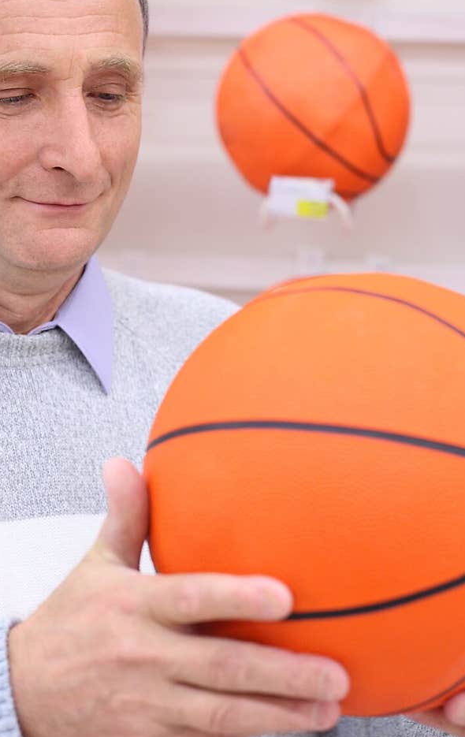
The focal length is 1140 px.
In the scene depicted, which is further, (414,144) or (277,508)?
(414,144)

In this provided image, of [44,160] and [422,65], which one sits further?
[422,65]

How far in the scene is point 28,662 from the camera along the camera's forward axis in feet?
2.75

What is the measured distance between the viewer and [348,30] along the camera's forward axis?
222cm

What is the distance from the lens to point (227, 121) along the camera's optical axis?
88.6 inches

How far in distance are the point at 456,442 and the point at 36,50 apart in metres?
0.61

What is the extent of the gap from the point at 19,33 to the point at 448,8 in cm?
185

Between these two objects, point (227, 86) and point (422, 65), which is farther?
point (422, 65)

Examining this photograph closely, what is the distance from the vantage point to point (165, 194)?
286cm

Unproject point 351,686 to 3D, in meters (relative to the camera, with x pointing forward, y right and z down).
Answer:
(0.82, 0.09, 0.23)

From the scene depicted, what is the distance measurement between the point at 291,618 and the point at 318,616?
0.02m

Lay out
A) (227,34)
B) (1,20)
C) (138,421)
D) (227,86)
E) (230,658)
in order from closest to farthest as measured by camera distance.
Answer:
(230,658) < (1,20) < (138,421) < (227,86) < (227,34)

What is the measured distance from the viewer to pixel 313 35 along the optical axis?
2194 millimetres

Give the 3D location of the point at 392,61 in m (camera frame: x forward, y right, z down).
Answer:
(2.24, 0.32, -0.61)

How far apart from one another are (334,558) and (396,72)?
1.65 m

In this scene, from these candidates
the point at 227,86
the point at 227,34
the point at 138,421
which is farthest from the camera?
the point at 227,34

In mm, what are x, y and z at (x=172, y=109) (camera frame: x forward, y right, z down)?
(2835, -149, -651)

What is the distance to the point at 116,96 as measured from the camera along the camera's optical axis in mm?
1225

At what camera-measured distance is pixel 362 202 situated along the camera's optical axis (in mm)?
2815

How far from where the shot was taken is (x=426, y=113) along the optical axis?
2.79 meters

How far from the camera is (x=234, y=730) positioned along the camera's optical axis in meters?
0.78

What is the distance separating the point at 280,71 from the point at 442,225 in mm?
798

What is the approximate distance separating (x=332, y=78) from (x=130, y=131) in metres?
0.99
